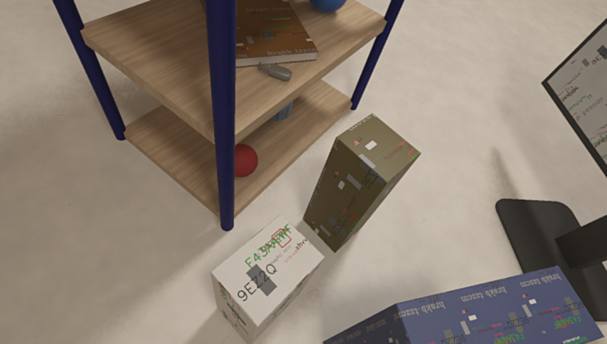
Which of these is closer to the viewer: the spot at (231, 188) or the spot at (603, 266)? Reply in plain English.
In the comparison between the spot at (231, 188) and the spot at (603, 266), the closer to the camera is the spot at (231, 188).

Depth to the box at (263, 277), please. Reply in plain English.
From the viewpoint of this photo, the box at (263, 277) is 29.6 centimeters away.

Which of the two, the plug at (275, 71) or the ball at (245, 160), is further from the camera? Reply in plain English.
Ranking the plug at (275, 71) and the ball at (245, 160) by depth, the farther comes out as the ball.

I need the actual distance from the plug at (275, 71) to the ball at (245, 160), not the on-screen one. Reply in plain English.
Straight-line distance, the plug at (275, 71) to the ball at (245, 160): 15.3 centimeters.

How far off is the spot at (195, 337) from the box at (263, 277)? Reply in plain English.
The real-world distance between the box at (263, 277) and the spot at (195, 337) is approximately 17.9 centimeters.

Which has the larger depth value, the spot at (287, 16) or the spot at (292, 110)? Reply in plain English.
Between the spot at (287, 16) and the spot at (292, 110), the object deeper in the scene is the spot at (292, 110).

